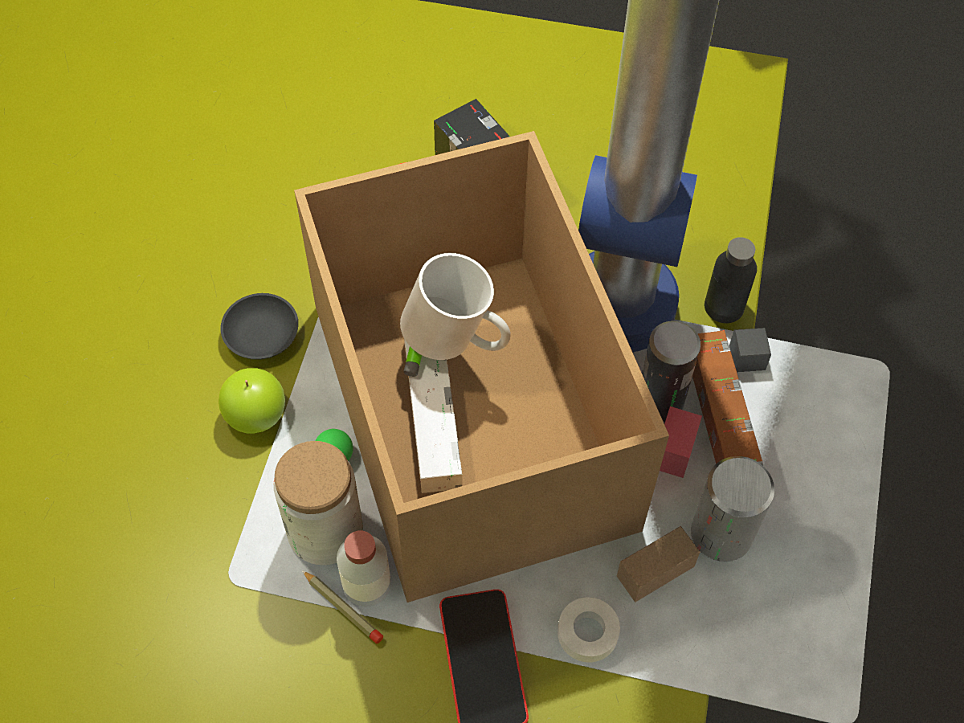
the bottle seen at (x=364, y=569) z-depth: 1.30 m
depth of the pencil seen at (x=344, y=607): 1.36 m
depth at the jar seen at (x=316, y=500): 1.28 m
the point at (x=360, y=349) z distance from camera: 1.52 m
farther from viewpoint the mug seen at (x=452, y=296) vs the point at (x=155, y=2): The point at (x=155, y=2)
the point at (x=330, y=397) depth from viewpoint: 1.49 m
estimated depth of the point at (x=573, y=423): 1.48 m
